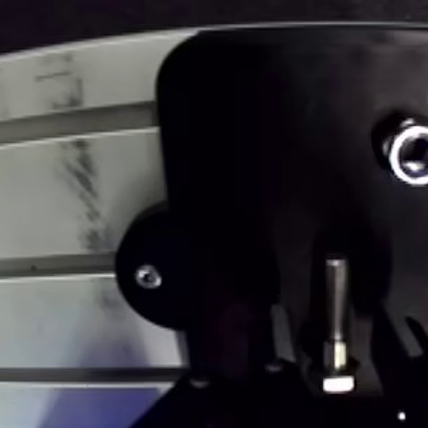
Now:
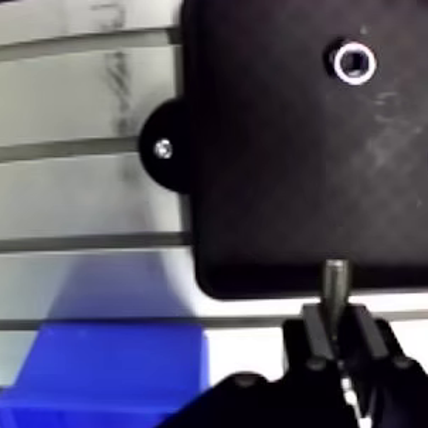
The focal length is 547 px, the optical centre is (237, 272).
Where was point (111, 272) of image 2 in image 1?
[99, 408]
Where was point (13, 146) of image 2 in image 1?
out of view
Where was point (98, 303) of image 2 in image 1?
out of view
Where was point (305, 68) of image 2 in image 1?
[346, 159]
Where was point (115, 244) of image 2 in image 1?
[101, 376]
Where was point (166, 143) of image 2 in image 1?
[151, 271]
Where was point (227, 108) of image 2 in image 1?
[235, 218]
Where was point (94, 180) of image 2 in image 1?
[65, 306]
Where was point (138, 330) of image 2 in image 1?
out of view
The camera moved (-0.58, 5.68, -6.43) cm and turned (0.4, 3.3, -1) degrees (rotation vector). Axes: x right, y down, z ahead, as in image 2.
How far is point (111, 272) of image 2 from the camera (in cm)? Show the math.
In image 1: (99, 408)
Lens distortion: too large to triangulate
Depth ≈ 27.8 cm
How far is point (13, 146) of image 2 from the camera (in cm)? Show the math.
In image 1: out of view, so can't triangulate
Depth ≈ 24.7 cm
